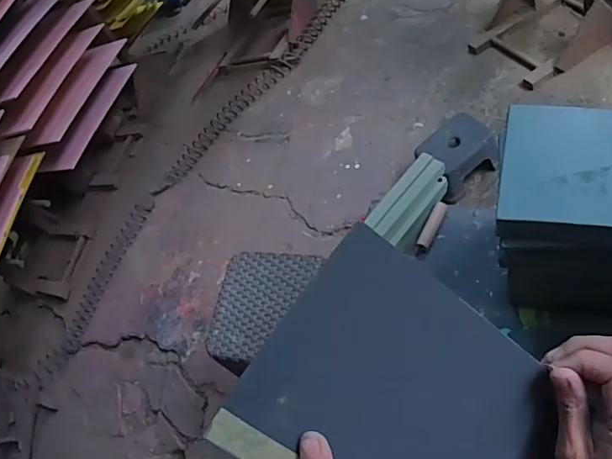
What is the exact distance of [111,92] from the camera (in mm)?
2463

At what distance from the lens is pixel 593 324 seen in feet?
2.014

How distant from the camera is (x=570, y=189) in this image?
18.24 inches

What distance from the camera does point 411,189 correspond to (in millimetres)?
802

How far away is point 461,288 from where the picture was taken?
73.2 cm

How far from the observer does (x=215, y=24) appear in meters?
3.566

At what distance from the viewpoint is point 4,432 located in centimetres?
226.8
